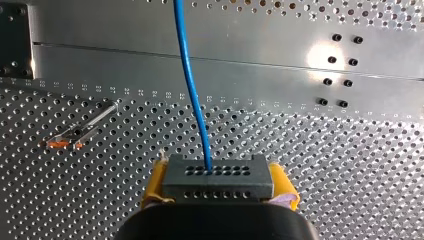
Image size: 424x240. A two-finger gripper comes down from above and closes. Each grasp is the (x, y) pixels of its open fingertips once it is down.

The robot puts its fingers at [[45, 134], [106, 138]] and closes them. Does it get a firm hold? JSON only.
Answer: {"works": true}

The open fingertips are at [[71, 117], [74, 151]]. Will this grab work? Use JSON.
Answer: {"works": true}

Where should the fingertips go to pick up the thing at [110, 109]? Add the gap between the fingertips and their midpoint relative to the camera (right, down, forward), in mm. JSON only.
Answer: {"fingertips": [[51, 124], [100, 144]], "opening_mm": 53, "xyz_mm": [-144, 6, 317]}

